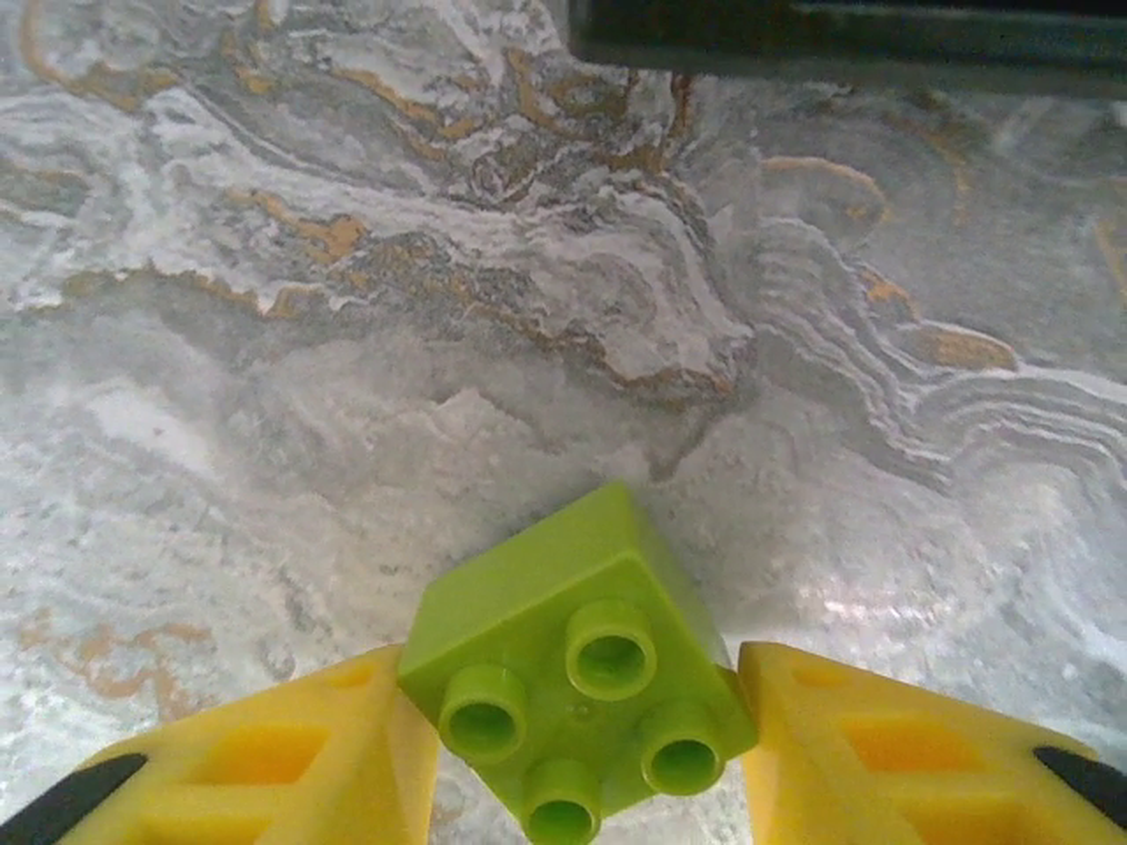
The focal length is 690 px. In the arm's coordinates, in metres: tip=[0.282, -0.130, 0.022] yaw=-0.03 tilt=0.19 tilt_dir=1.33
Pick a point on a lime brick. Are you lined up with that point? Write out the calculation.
Lime brick: at (573, 678)
Where the gripper would land: (581, 683)
Offset right in the image ≈ -0.002 m
Offset up in the image ≈ 0.013 m
Image right, in the arm's axes = (cos(yaw), sin(yaw)) = (cos(-0.03), sin(-0.03)) = (1.000, -0.030)
Image up, in the arm's axes = (-sin(yaw), cos(yaw)) = (0.030, 1.000)
Move = offset right × image right + offset up × image up = -0.002 × (1.000, -0.030) + 0.013 × (0.030, 1.000) = (-0.002, 0.013) m
Goal = tip + move = (0.282, -0.130) + (-0.002, 0.013) = (0.280, -0.117) m
Distance to move = √((-0.002)² + 0.013²) = 0.013 m
Lined up (within 0.02 m)? 0.013 < 0.02, so yes
